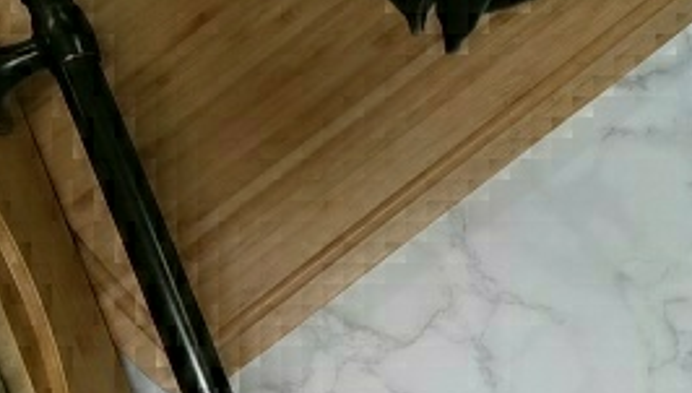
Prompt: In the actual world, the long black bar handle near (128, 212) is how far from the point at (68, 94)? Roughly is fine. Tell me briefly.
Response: About 6 centimetres, straight-line.

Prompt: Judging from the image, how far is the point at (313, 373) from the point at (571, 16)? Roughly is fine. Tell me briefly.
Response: That's roughly 24 centimetres.

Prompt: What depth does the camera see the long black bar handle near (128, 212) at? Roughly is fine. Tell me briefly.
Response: Maybe 36 centimetres.

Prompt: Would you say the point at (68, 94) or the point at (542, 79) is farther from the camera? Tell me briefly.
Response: The point at (542, 79) sits farther back.

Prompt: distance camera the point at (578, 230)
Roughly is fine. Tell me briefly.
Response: Maybe 45 centimetres.

